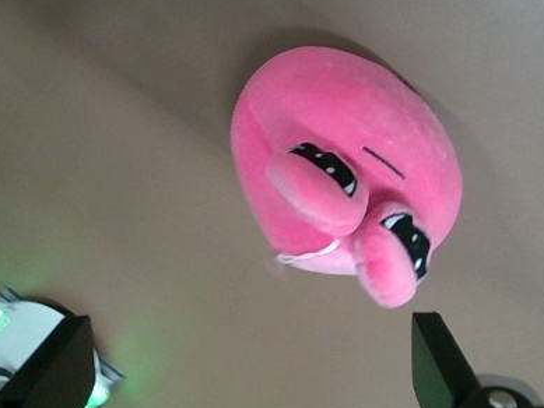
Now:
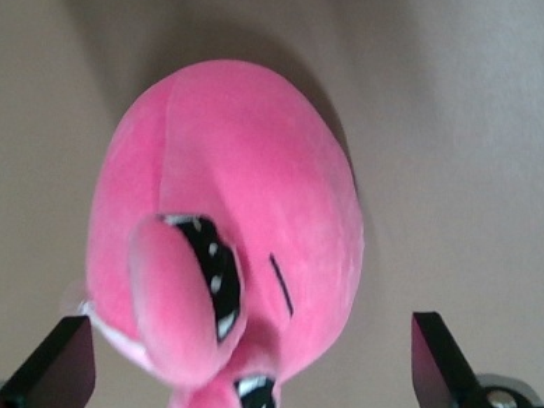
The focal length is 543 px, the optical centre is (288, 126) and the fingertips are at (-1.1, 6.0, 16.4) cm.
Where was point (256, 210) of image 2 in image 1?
[337, 125]
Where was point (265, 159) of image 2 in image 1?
[324, 95]
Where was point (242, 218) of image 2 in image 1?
[331, 135]
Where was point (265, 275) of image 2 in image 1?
[367, 161]
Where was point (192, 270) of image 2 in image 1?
[308, 165]
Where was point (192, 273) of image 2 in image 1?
[308, 166]
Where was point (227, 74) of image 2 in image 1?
[273, 64]
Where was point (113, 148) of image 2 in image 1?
[236, 152]
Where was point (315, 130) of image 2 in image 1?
[348, 61]
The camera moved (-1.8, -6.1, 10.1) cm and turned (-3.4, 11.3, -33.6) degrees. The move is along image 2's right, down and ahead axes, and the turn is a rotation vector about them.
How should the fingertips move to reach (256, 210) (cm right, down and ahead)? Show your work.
Same point in image 1: (337, 125)
Lens distortion: small
Without the rotation = (337, 125) rotated by (3.4, -11.3, 33.6) degrees = (237, 91)
Parallax in y = 91 − 210 = -119 px
Pixels from centre = 91 − 126 = -35 px
Depth = (focal length × move down − pixels from centre × move ahead) ÷ parallax = (543 × (-6.1) − (-35) × 10.1) ÷ (-119) = (-3312.3 − (-353.5)) ÷ (-119) = -2958.8 ÷ (-119) = 24.9 cm
Right of the camera = (x − centre x) × depth ÷ focal length = (256 − 288) × 24.9 ÷ 543 = -1.5 cm
Down from the camera = (y − centre y) × depth ÷ focal length = (210 − 126) × 24.9 ÷ 543 = 3.9 cm
From the fingertips = (right, down, depth) − fingertips = (-1.5, 3.9, 24.9) − (-1.1, 6.0, 16.4) = (-0.4, -2.1, 8.5) cm
If I closed now, would that point be between the fingertips? no
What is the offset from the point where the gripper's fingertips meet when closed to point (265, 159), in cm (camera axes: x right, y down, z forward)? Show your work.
Same point in image 1: (324, 95)
Lens distortion: small
Without the rotation = (324, 95) rotated by (3.4, -11.3, 33.6) degrees = (243, 59)
Parallax in y = 59 − 159 = -100 px
Pixels from centre = 59 − 126 = -67 px
Depth = (focal length × move down − pixels from centre × move ahead) ÷ parallax = (543 × (-6.1) − (-67) × 10.1) ÷ (-100) = (-3312.3 − (-676.7)) ÷ (-100) = -2635.6 ÷ (-100) = 26.4 cm
Right of the camera = (x − centre x) × depth ÷ focal length = (265 − 288) × 26.4 ÷ 543 = -1.1 cm
Down from the camera = (y − centre y) × depth ÷ focal length = (159 − 126) × 26.4 ÷ 543 = 1.6 cm
From the fingertips = (right, down, depth) − fingertips = (-1.1, 1.6, 26.4) − (-1.1, 6.0, 16.4) = (0.0, -4.4, 10.0) cm
If I closed now, would that point be between the fingertips? no
